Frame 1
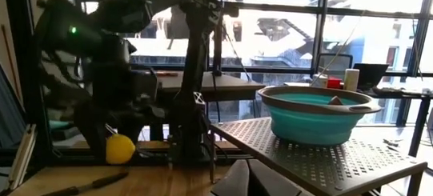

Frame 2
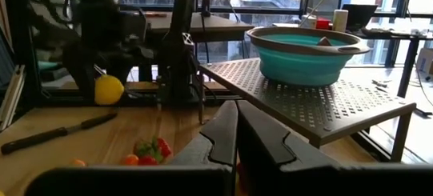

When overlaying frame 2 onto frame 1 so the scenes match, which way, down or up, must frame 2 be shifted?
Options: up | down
down
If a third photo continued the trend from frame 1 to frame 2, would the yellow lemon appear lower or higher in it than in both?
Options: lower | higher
higher
